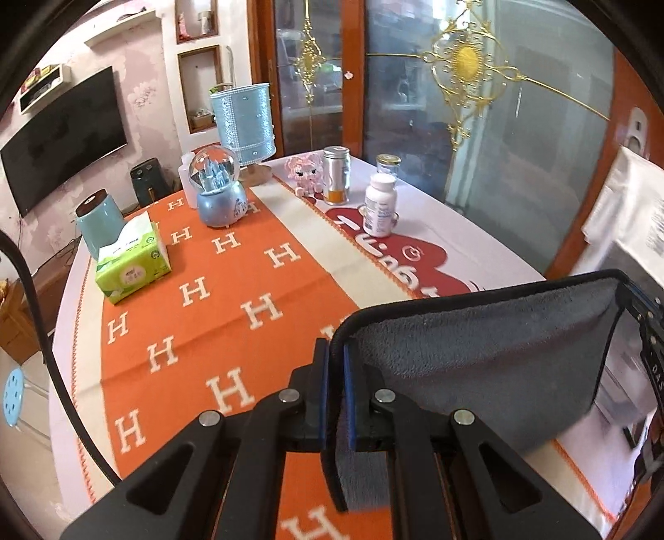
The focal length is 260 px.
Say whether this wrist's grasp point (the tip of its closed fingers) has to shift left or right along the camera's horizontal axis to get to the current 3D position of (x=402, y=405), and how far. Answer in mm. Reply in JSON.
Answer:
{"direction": "right", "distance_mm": 23}

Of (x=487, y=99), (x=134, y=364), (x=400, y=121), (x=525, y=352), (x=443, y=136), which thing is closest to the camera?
(x=525, y=352)

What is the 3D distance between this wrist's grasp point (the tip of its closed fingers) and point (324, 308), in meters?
0.193

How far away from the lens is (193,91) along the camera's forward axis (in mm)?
1204

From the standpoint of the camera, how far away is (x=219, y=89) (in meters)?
1.257

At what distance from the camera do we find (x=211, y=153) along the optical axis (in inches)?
14.93

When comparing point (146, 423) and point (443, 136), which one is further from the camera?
point (443, 136)

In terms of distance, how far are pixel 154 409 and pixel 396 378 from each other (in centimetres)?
27.6

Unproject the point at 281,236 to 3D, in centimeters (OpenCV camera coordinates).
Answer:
(-8.3, -7.7, 43.0)

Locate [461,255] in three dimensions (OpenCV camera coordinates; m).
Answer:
(0.225, -0.045, 0.396)

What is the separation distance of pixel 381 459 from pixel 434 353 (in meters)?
0.083

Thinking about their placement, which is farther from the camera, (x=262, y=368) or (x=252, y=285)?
(x=252, y=285)

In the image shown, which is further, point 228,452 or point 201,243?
point 201,243

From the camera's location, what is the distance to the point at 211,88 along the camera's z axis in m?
1.242

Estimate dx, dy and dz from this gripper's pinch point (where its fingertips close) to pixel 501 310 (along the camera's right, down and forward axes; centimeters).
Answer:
(10.6, -1.7, 0.1)

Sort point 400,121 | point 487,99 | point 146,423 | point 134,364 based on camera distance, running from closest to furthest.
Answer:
point 146,423 < point 134,364 < point 487,99 < point 400,121

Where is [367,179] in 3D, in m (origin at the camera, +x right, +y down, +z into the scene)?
(0.091, -0.254, 0.596)

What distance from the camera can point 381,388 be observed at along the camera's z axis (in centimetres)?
8.3

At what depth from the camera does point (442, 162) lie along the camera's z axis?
50.5 centimetres

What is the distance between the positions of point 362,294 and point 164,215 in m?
0.509

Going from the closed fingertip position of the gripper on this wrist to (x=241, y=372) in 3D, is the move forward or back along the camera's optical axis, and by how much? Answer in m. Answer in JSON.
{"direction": "forward", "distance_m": 0.131}

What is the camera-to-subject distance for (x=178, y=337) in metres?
0.289

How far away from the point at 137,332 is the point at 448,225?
1.879ft

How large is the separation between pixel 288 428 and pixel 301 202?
0.489 m

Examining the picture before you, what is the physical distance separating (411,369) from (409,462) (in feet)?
0.264

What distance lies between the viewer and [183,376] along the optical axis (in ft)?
0.826

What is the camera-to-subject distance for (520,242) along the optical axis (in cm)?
43.2
